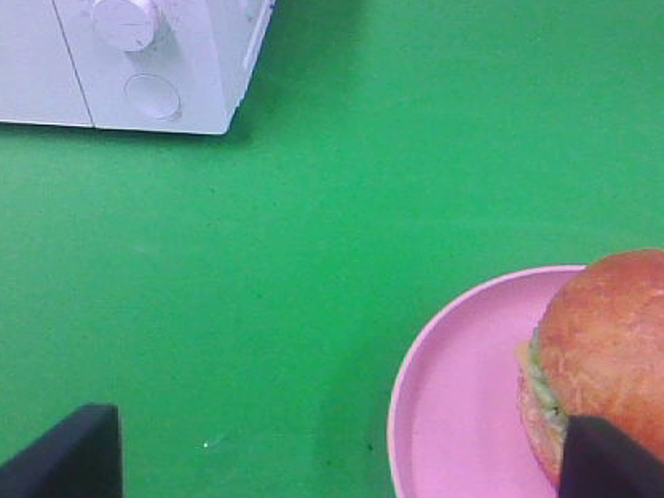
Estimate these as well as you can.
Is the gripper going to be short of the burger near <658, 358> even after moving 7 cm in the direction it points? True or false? true
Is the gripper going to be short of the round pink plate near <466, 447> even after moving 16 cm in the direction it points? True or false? true
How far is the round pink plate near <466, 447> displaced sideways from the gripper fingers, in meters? It comes to 0.060 m to the right.
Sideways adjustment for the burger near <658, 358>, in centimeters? From here, 11.2 cm to the right.
